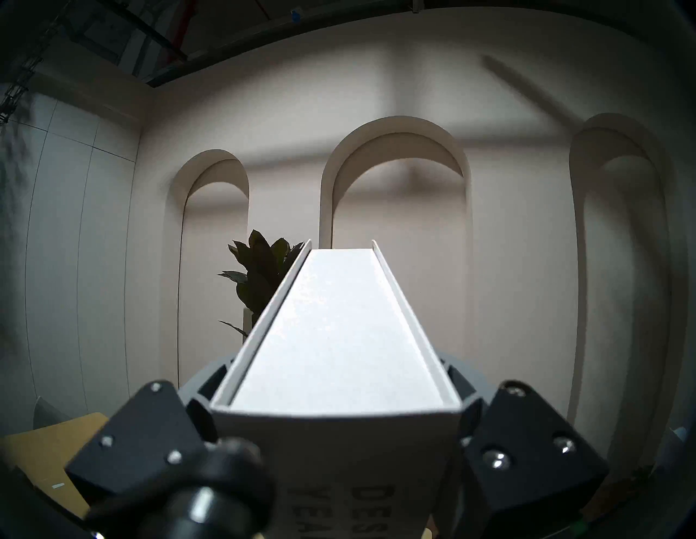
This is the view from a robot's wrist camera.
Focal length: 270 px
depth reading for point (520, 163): 3.9 ft
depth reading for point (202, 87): 6.1 ft
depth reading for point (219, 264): 6.2 ft
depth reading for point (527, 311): 3.8 ft
